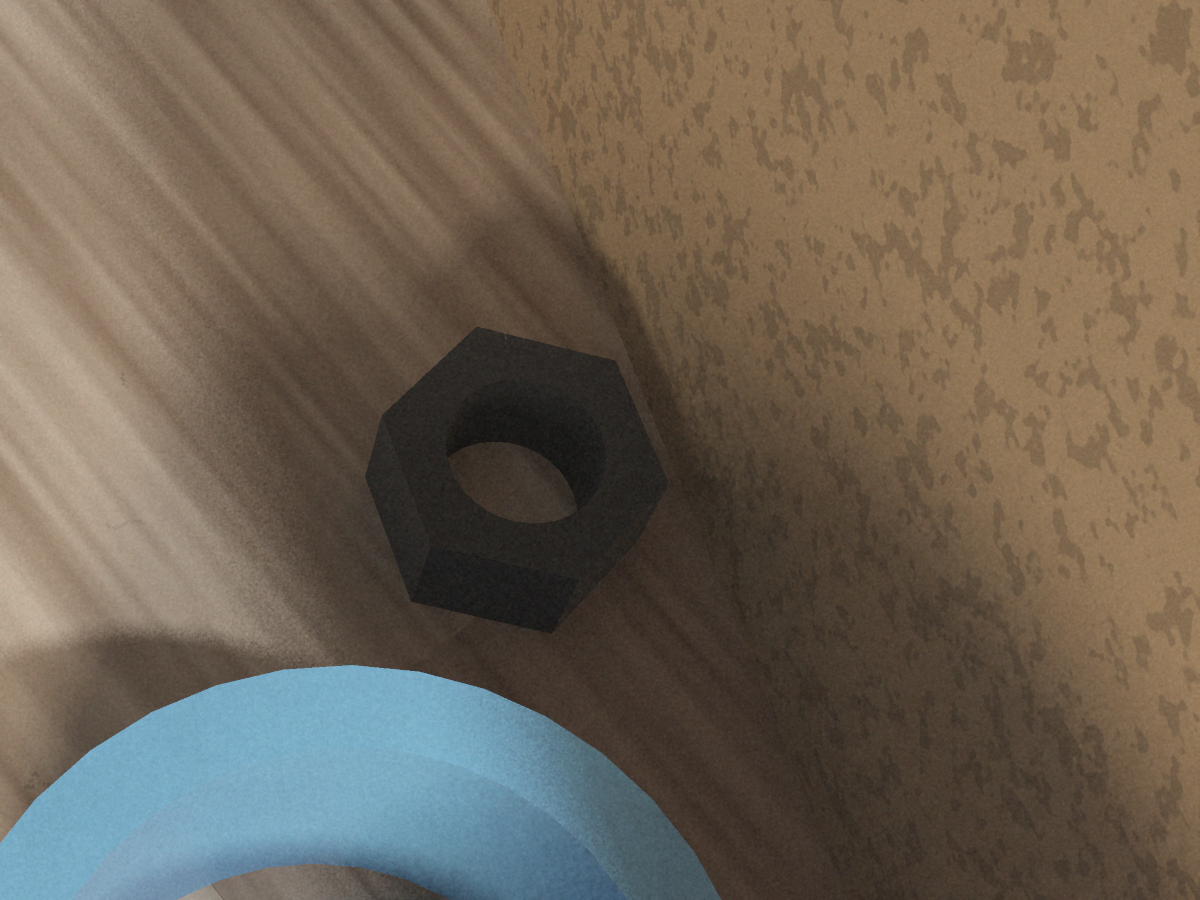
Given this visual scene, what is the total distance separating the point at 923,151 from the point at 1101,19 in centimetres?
4.0

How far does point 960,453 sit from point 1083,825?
1.84 inches

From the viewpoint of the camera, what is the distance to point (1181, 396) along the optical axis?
215 millimetres

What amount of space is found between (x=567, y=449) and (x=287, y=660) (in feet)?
0.18

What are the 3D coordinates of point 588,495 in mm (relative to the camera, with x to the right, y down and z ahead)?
(-2, 7, 329)

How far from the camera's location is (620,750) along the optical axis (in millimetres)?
319

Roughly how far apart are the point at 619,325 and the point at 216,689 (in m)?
0.12

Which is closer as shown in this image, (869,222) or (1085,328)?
(1085,328)

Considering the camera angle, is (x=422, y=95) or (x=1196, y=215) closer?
(x=1196, y=215)

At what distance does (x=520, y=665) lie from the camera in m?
0.32

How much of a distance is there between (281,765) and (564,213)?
0.14m

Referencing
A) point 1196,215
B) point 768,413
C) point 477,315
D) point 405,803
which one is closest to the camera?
point 1196,215

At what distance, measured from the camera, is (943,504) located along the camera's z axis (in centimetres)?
26.5

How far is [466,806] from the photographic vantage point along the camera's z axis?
27.1 centimetres

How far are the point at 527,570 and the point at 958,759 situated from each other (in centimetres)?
7.0

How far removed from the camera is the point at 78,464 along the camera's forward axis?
322mm

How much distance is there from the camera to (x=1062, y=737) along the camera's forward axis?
0.25 m

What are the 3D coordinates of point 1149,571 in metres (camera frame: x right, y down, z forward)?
(0.059, 0.013, 0.226)

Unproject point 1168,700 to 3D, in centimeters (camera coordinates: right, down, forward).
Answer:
(6.1, 2.7, 22.8)

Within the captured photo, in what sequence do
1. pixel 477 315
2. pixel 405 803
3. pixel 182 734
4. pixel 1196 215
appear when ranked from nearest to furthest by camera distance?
pixel 1196 215 → pixel 182 734 → pixel 405 803 → pixel 477 315

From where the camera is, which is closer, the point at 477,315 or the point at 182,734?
the point at 182,734

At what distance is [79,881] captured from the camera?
24.4cm

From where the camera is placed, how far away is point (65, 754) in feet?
0.98
